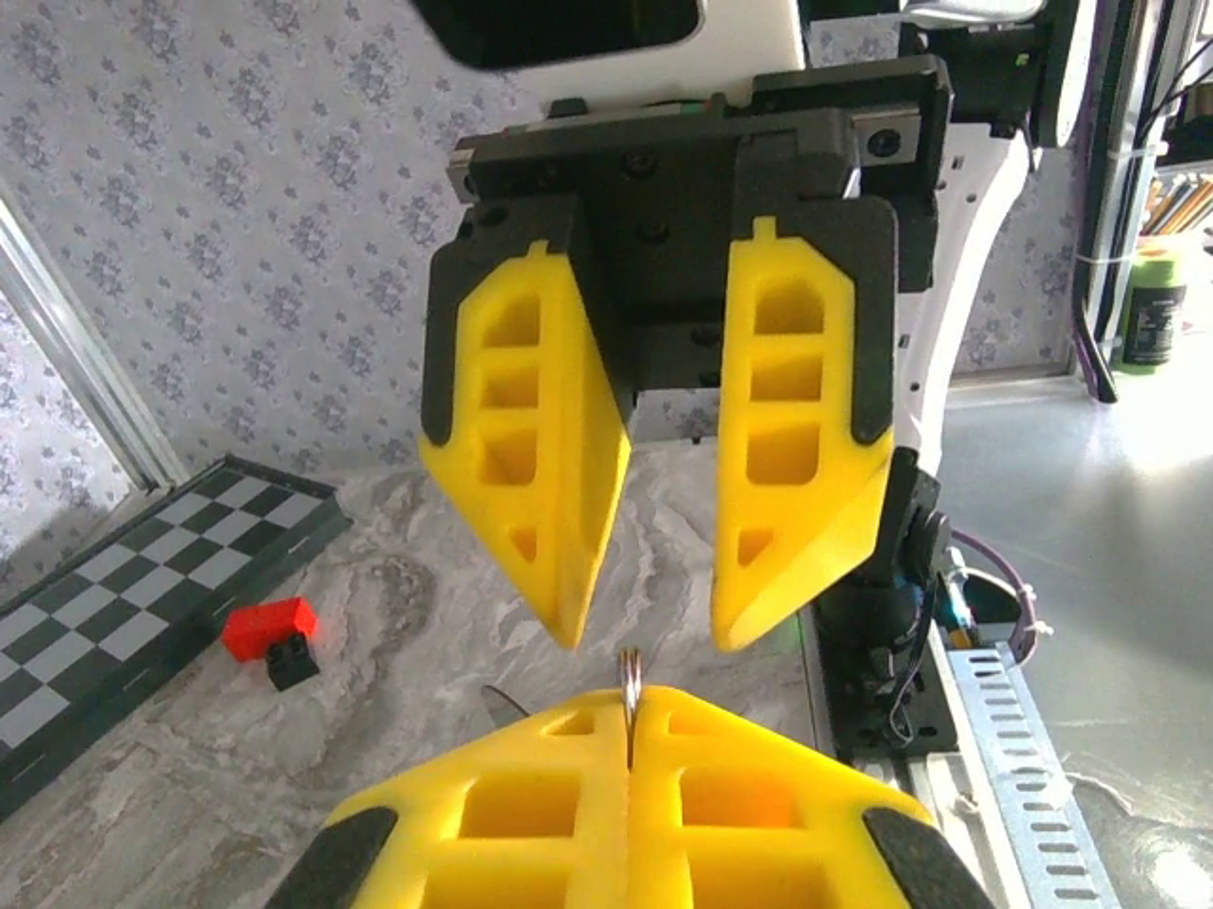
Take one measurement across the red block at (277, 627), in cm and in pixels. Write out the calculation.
Real size ≈ 7.0 cm
Endpoints: (222, 638), (315, 620)
Size in pixels = sqrt((315 - 222)^2 + (638 - 620)^2) = 95 px
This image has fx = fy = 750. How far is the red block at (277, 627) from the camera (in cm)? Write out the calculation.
Depth = focal length * real size / size in pixels = 750 * 7.0 / 95 = 55.3 cm
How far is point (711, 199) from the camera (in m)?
0.138
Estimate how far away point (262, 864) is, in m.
0.441
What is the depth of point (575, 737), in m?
0.077
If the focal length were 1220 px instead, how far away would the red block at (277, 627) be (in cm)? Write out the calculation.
Depth = focal length * real size / size in pixels = 1220 * 7.0 / 95 = 89.9 cm
